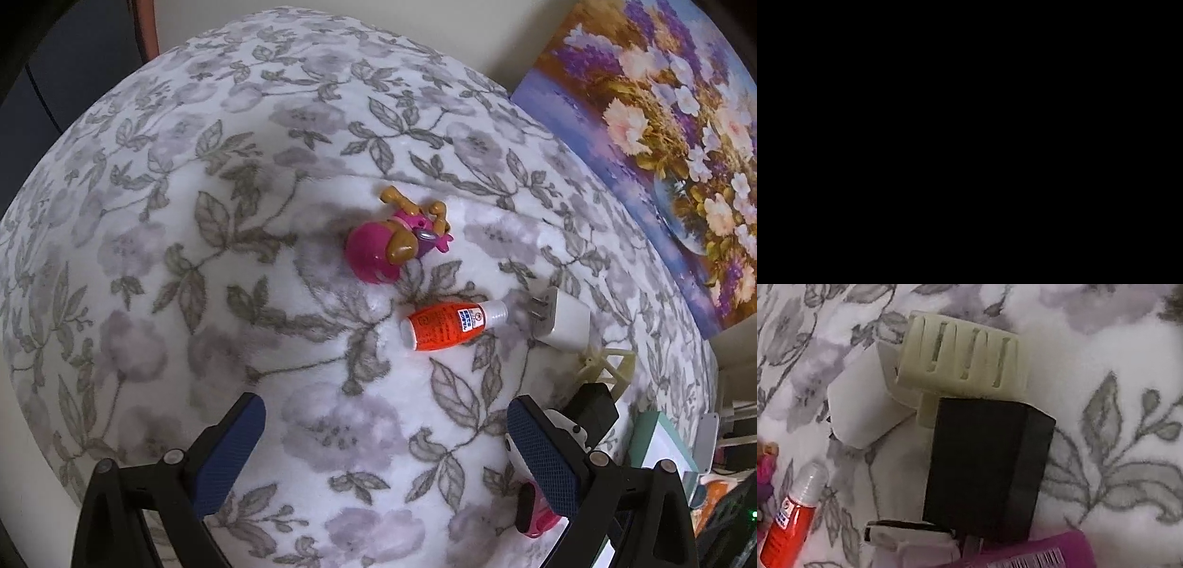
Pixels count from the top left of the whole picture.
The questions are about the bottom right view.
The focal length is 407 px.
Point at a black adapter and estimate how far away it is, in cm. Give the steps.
Position in the image: (985, 469)
Opposite edges: (929, 468), (1040, 483)
Span in pixels = sqrt((1040 - 929)^2 + (483 - 468)^2) = 112 px
Actual span ≈ 4.4 cm
Depth = focal length * actual span / span in pixels = 407 * 4.4 / 112 = 16.0 cm
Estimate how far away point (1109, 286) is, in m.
0.164
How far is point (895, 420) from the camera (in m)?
0.202
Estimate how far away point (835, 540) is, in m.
0.217
